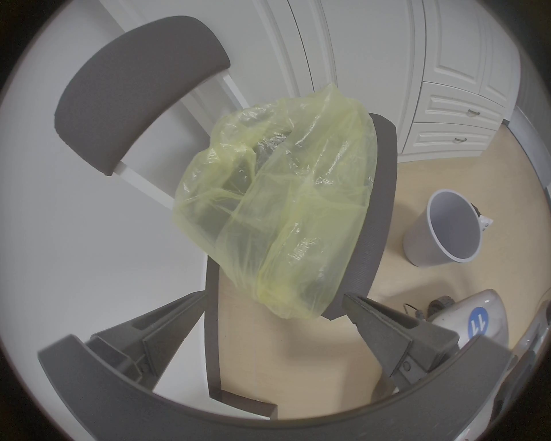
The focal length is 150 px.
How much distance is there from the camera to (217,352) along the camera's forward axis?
53.9 cm

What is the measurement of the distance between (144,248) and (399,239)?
3.166 ft

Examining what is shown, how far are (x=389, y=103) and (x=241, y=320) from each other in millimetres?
1052

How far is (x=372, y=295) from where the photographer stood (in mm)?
458

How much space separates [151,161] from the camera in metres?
0.46

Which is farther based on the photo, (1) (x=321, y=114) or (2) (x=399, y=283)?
(2) (x=399, y=283)

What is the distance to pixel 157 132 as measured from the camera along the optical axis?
0.45 meters

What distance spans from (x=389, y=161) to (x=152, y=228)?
2.221 feet

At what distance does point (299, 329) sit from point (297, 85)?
33.21 inches

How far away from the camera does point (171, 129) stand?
49.2cm

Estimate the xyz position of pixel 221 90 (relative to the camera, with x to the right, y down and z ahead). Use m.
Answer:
(-0.161, -0.389, 0.334)

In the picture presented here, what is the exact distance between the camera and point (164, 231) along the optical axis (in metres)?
0.49

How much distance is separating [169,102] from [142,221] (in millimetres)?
390

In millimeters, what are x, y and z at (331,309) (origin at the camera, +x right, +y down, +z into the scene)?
(61, 96, 141)

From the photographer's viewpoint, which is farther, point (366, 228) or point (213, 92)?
point (213, 92)

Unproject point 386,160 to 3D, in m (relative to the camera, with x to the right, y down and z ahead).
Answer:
(0.172, -0.095, 0.188)

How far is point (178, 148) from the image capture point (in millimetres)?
562

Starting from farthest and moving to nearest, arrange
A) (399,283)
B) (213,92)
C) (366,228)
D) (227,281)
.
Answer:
(227,281), (399,283), (213,92), (366,228)

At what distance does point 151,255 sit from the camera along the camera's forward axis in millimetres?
421

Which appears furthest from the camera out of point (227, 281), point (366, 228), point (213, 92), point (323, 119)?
point (227, 281)

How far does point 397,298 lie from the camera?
0.42m

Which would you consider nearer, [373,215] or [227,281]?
[373,215]

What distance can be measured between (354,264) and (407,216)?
0.62 meters
